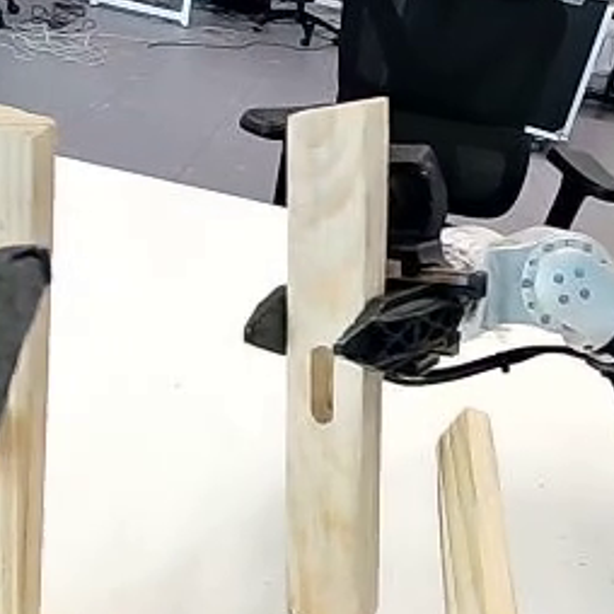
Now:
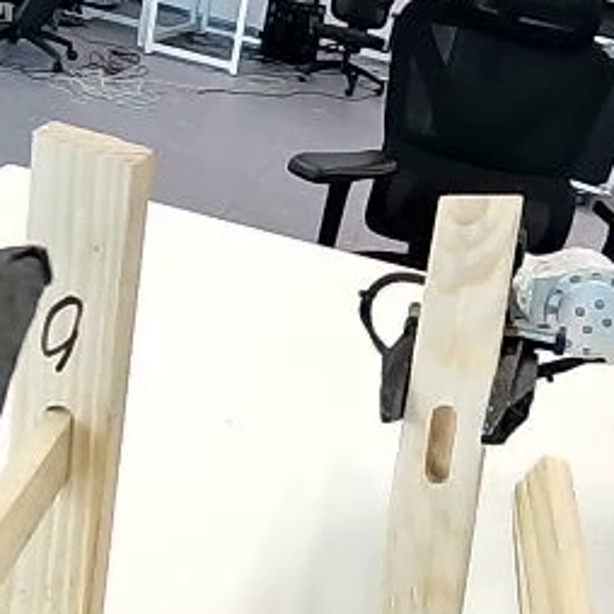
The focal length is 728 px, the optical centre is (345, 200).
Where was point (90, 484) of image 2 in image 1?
[15, 461]
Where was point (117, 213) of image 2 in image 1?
[20, 189]
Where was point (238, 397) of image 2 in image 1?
[186, 359]
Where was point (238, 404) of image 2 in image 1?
[186, 367]
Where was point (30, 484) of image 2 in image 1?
out of view
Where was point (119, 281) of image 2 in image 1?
hidden
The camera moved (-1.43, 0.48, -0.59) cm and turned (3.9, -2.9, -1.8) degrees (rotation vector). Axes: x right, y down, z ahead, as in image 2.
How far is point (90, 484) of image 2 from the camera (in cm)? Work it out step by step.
In image 1: (15, 461)
Lens distortion: small
Corrected for the turn = (15, 461) rotated by (-3.9, 2.9, 1.8) degrees = (42, 502)
Shift in x = 42 − 90 = -48 px
Pixels from centre = 42 − 345 = -303 px
Depth = (focal length × move right − pixels from centre × move ahead) ÷ shift = (728 × (-1.43) − (-303) × (-0.59)) ÷ (-48) = (-1041.04 − 178.77) ÷ (-48) = -1219.81 ÷ (-48) = 25.4 cm
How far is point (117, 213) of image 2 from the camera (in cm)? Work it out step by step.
In image 1: (20, 189)
Lens distortion: small
Corrected for the turn = (20, 189) rotated by (-3.9, 2.9, 1.8) degrees = (63, 229)
Shift in x = 63 − 117 = -54 px
Pixels from centre = 63 − 345 = -282 px
Depth = (focal length × move right − pixels from centre × move ahead) ÷ shift = (728 × (-1.43) − (-282) × (-0.59)) ÷ (-54) = (-1041.04 − 166.38) ÷ (-54) = -1207.42 ÷ (-54) = 22.4 cm
